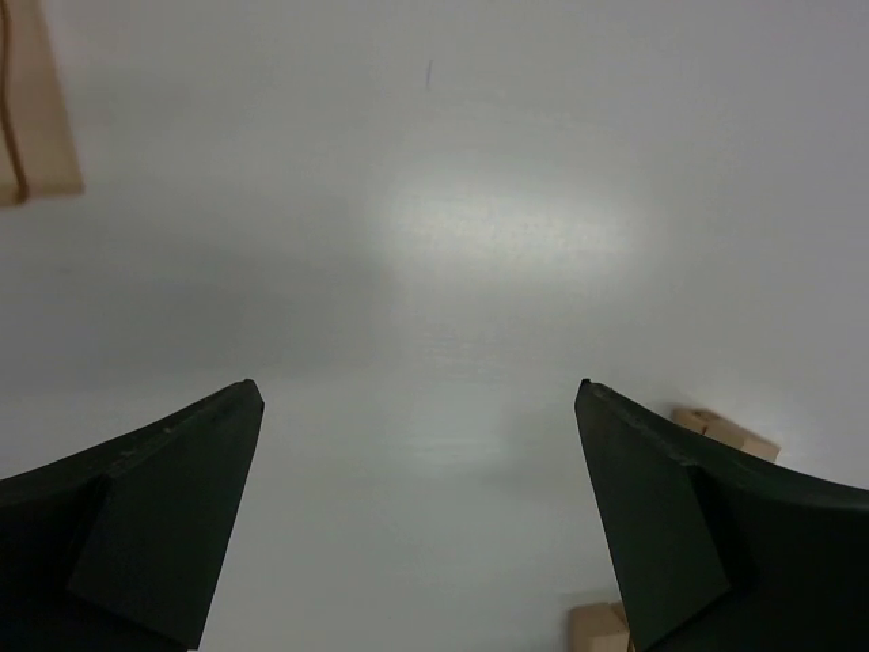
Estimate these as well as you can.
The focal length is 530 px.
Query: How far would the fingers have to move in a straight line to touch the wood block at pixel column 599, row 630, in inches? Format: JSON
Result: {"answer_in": 12.9}
